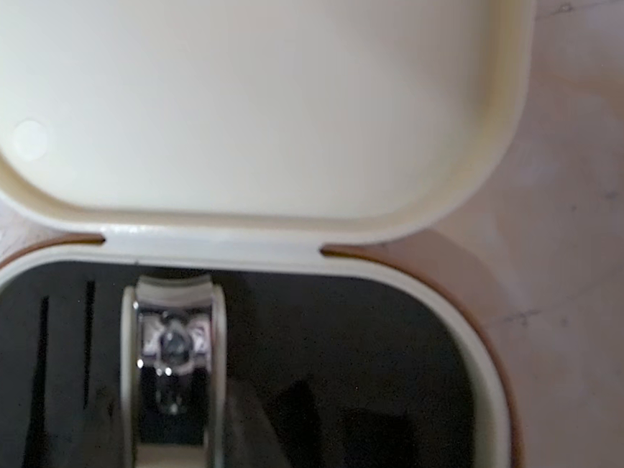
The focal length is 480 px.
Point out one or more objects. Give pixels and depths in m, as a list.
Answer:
- silver clipper [171,349]: 0.094 m

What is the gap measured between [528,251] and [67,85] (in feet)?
0.34

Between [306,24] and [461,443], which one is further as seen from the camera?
[461,443]

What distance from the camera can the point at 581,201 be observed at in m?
0.13

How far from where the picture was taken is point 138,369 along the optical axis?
92 millimetres

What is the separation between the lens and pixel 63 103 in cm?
7.5

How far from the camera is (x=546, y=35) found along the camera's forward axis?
0.12 meters

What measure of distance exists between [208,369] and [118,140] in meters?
0.04

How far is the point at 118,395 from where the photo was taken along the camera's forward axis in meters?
0.10

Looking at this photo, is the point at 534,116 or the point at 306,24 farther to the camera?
the point at 534,116

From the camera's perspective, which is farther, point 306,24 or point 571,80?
point 571,80

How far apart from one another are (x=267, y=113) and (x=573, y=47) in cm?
7.4

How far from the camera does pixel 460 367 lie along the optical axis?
0.12 meters

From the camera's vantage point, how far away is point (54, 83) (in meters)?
0.07

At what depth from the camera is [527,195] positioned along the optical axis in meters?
0.12

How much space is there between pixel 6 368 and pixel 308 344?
6.9 centimetres

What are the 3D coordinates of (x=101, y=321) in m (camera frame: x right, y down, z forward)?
(-0.047, 0.019, 0.104)

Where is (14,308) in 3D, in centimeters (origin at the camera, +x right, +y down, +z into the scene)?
(-6.7, 1.7, 10.0)
